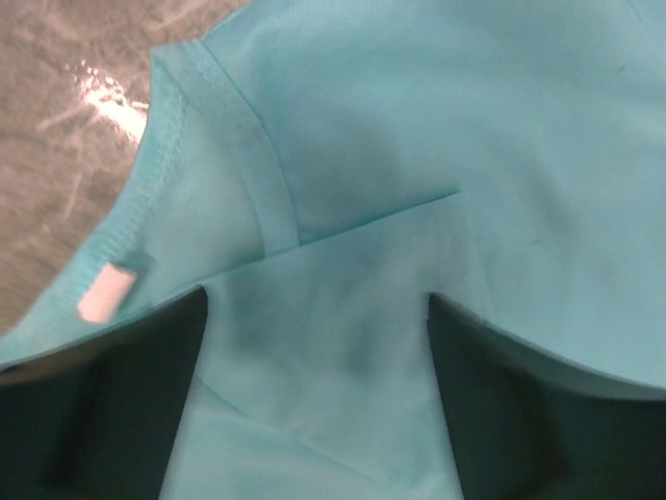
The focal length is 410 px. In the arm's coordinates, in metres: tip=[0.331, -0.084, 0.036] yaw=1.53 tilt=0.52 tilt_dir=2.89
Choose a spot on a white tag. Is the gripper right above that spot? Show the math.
White tag: at (98, 306)
Where the gripper would land: (310, 270)
Gap right in the picture ≈ -0.086 m
Gap up in the picture ≈ -0.009 m
Picture right, in the arm's axes = (cos(yaw), sin(yaw)) = (cos(1.53), sin(1.53)) = (0.041, 0.999)
Picture up, in the arm's axes = (-sin(yaw), cos(yaw)) = (-0.999, 0.041)
Move = gap right × picture right + gap up × picture up = -0.086 × (0.041, 0.999) + (-0.009) × (-0.999, 0.041) = (0.005, -0.086) m
New position = tip + move = (0.331, -0.084) + (0.005, -0.086) = (0.336, -0.170) m
Length of the move = √(0.005² + (-0.086)²) = 0.086 m
Lined up (within 0.02 m)? 0.086 ≥ 0.02, so no
